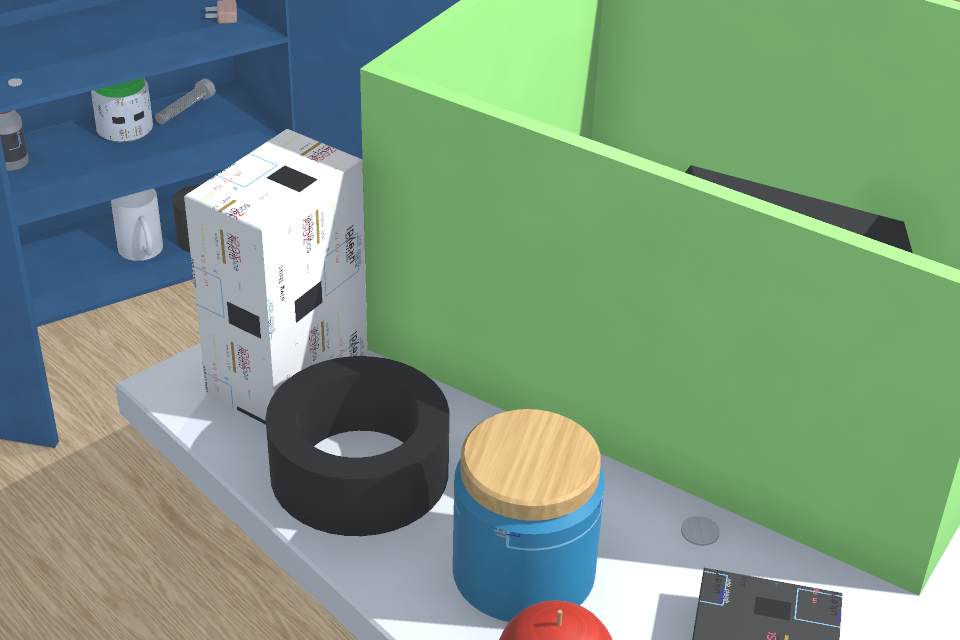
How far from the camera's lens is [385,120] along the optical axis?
96.7cm

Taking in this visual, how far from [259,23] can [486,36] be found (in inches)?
56.07

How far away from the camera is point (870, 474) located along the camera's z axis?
900mm

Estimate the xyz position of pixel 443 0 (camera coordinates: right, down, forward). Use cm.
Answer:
(-5.1, -44.5, 220.2)

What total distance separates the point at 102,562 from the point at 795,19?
1.304 meters

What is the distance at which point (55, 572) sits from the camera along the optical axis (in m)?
2.047

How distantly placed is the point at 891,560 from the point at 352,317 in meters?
0.377

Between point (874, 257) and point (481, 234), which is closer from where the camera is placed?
point (874, 257)

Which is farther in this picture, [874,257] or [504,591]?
[504,591]

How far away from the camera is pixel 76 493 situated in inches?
85.03

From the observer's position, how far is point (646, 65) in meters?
1.197

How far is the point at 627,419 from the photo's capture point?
0.986 meters

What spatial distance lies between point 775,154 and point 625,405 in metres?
0.292

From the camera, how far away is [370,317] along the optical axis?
1073mm

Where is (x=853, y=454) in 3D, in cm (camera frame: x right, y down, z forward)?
(21.2, 7.6, 89.9)

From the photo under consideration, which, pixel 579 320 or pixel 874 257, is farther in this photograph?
pixel 579 320

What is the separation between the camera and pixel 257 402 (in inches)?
40.19

